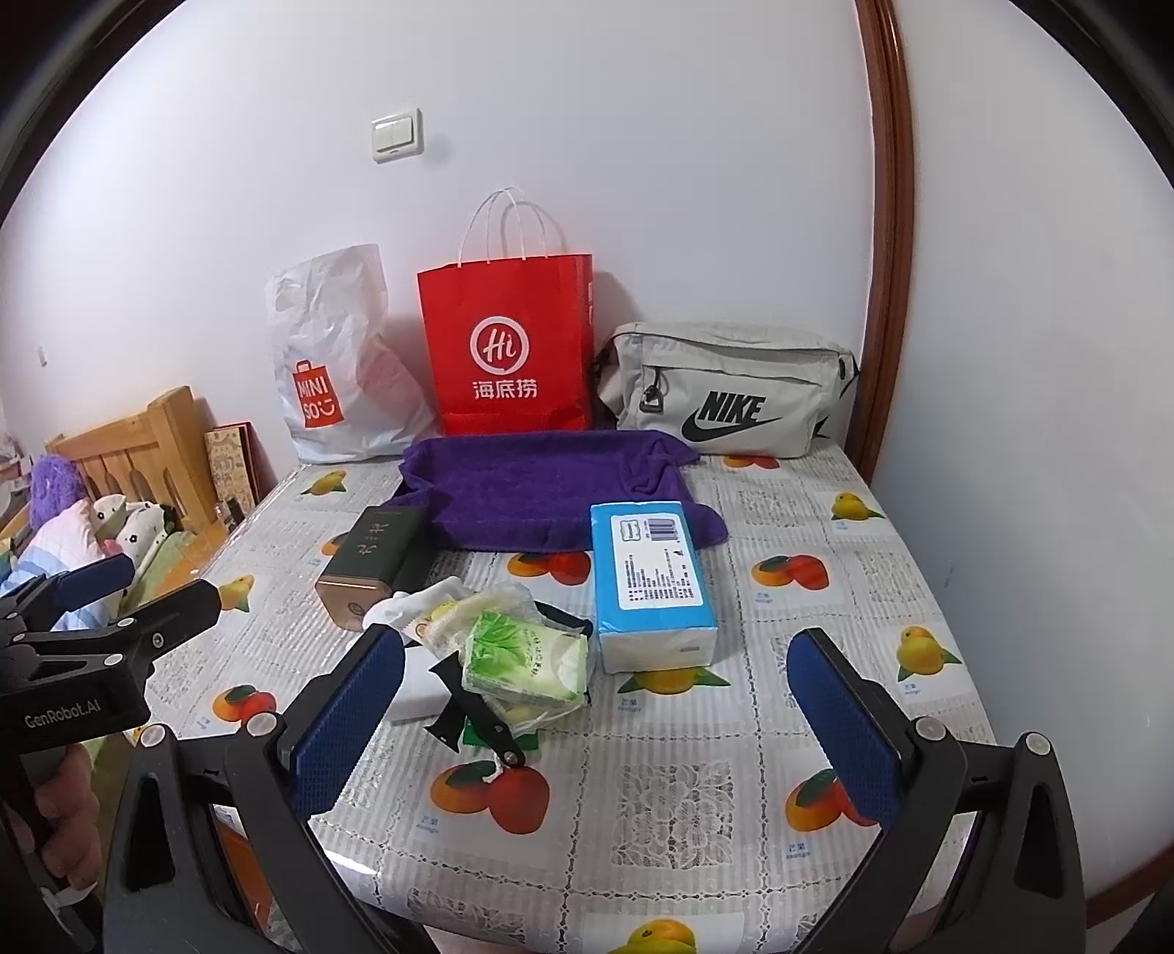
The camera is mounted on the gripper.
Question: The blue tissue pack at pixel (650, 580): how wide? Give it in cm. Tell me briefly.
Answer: The blue tissue pack at pixel (650, 580): about 8.9 cm.

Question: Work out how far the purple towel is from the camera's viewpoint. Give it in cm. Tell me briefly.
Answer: About 55.7 cm.

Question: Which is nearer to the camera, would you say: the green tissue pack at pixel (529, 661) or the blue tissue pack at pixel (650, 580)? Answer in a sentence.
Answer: It looks like the green tissue pack is nearer.

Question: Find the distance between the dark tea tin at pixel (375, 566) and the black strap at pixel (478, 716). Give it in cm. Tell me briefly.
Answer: approx 16.6 cm

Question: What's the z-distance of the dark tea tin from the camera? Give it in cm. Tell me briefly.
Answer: Roughly 36.0 cm.

